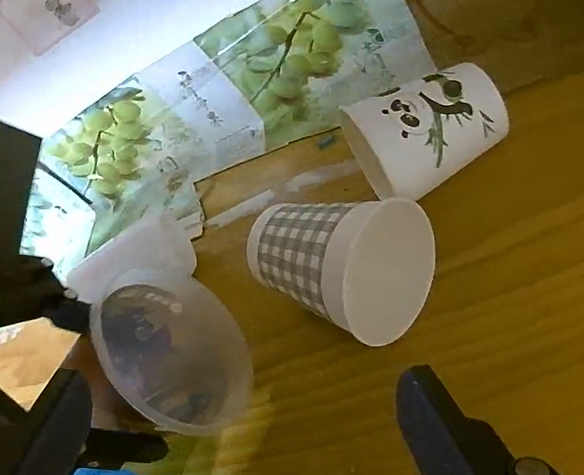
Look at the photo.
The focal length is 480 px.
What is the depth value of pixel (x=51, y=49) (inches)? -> 13.2 in
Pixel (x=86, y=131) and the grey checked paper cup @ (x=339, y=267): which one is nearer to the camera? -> the grey checked paper cup @ (x=339, y=267)
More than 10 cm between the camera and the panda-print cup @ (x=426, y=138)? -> yep
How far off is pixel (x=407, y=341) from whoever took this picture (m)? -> 0.242 m
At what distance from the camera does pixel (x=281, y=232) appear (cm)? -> 24.9 cm
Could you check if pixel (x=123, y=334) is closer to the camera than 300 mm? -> yep
